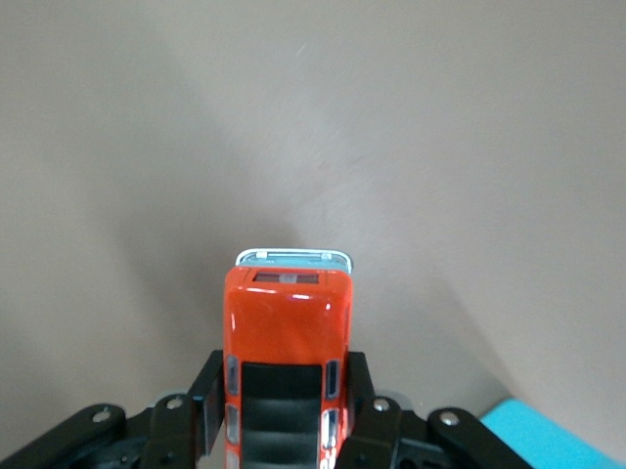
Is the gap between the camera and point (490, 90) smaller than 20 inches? Yes
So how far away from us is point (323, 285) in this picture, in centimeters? 12.8
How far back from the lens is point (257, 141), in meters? 0.257
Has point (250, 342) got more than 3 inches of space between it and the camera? Yes
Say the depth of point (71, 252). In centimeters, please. 25.2
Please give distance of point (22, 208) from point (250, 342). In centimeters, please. 21.8
